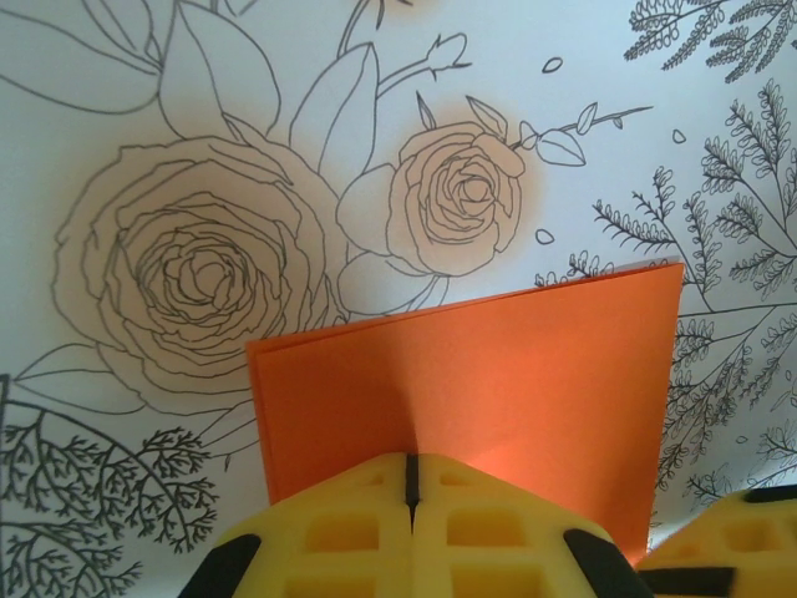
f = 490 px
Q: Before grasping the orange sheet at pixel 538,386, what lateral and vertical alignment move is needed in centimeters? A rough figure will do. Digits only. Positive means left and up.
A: [-3, 1]
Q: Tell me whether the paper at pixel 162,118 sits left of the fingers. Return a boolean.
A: True
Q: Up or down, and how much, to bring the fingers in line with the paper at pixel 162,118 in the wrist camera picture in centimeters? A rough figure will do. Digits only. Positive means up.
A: 7
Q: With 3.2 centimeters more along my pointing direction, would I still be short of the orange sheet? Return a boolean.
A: False
